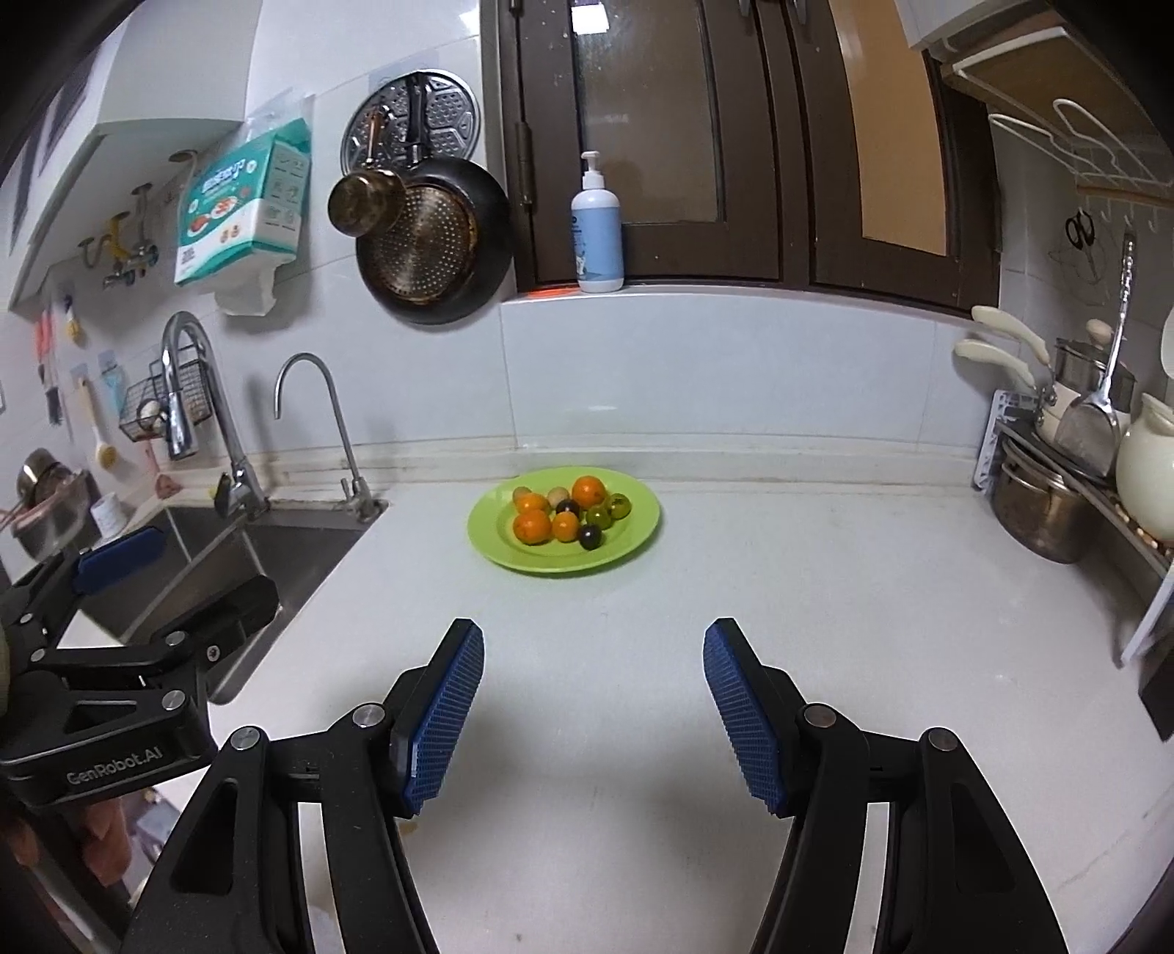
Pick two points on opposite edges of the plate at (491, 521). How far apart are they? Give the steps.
Real size ~ 21.5 cm
Edges: (467, 529), (658, 511)
Size in the image = sqrt((658 - 467)**2 + (529 - 511)**2) = 192 px
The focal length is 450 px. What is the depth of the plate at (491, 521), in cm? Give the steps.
Depth = focal length * real size / size in the image = 450 * 21.5 / 192 = 50.4 cm
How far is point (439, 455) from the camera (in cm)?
63.2
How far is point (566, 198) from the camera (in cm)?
49.7
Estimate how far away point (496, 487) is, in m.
0.569
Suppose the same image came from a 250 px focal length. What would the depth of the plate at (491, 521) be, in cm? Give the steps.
Depth = focal length * real size / size in the image = 250 * 21.5 / 192 = 28.0 cm
